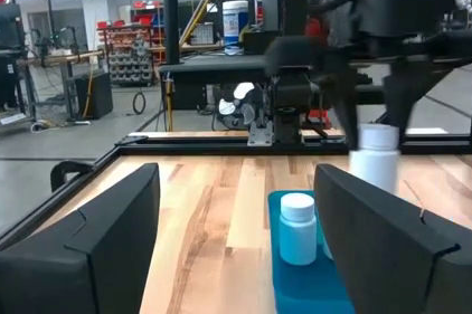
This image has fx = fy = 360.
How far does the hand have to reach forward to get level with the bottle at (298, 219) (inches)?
8.7
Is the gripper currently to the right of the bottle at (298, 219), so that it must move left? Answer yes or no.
No
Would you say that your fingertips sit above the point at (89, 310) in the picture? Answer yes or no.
Yes
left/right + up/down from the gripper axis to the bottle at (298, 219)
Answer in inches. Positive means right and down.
[3.3, 6.8]
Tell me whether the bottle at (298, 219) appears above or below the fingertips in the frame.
Below
